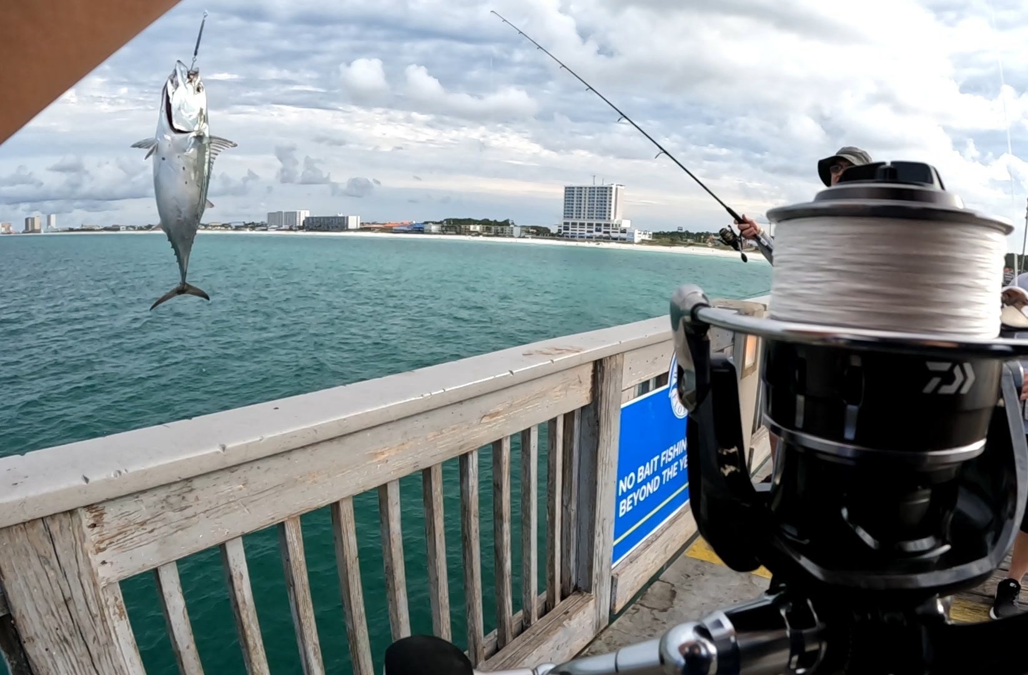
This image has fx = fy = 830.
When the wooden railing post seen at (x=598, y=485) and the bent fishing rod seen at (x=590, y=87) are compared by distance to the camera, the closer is the wooden railing post.
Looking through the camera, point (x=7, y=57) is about 1.32 metres away.
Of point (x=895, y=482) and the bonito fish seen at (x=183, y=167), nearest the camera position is point (x=895, y=482).
